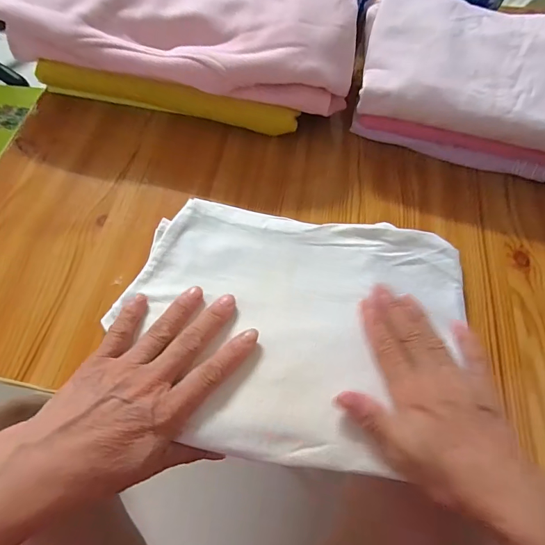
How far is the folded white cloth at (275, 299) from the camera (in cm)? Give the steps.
Opposite edges: (107, 311), (460, 359)
True size: about 27.4 cm
Size in the image = sqrt((460 - 107)^2 + (359 - 311)^2) = 356 px
Focal length: about 390 px
Distance = focal length * true size / size in the image = 390 * 27.4 / 356 = 30.0 cm
